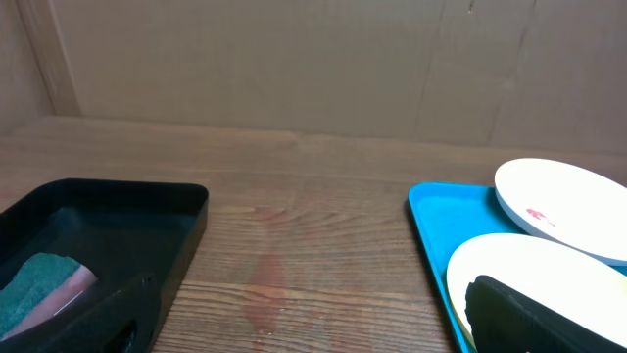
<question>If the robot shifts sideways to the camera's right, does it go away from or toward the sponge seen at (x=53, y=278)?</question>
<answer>away from</answer>
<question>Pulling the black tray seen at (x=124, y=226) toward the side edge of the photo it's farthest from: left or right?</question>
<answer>right</answer>
